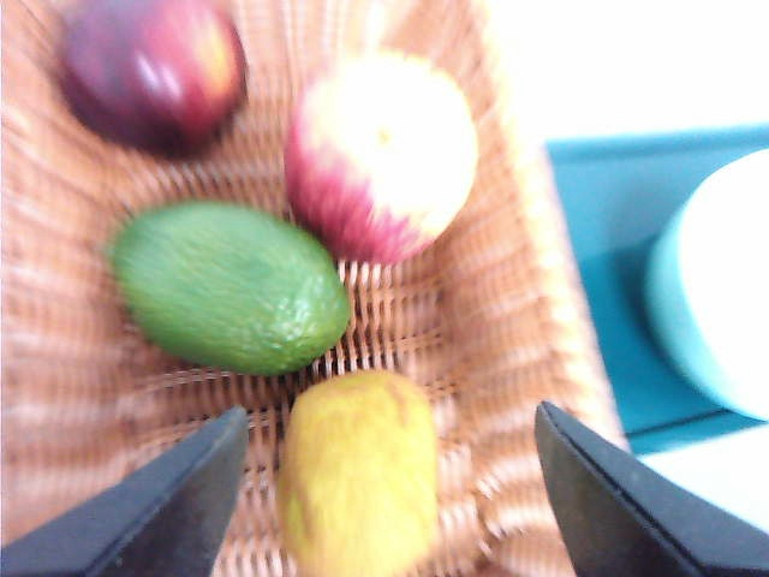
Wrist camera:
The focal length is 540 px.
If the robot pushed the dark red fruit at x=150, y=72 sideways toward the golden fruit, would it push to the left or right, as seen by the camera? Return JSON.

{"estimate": "right"}

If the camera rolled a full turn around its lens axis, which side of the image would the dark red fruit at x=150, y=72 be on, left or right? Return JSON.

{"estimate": "left"}

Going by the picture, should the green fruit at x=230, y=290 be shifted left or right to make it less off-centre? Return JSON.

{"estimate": "right"}

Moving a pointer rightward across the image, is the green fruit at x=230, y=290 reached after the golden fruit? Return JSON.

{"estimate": "no"}

